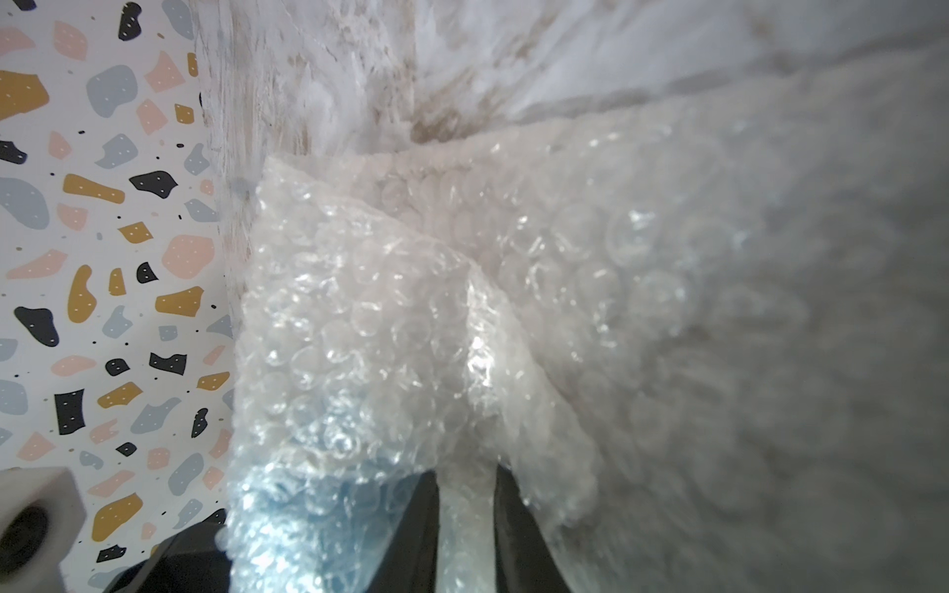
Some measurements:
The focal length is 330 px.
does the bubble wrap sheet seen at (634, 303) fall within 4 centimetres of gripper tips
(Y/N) N
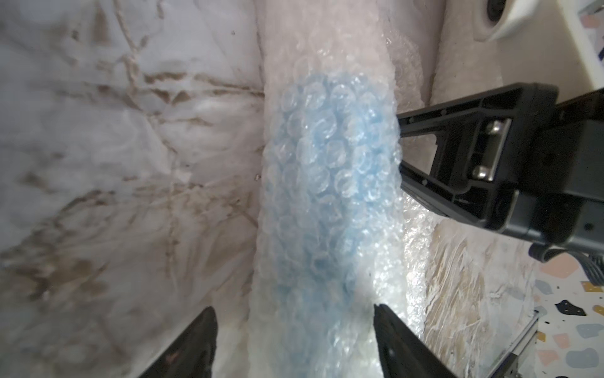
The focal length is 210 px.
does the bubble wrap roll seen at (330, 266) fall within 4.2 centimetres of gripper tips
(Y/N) Y
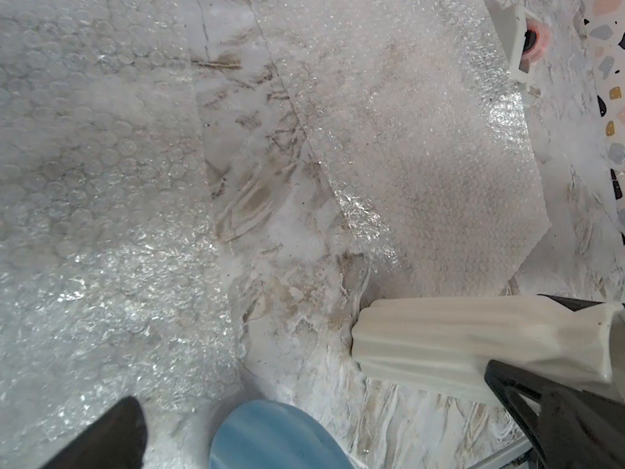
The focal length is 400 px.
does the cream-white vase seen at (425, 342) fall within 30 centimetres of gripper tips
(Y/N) Y
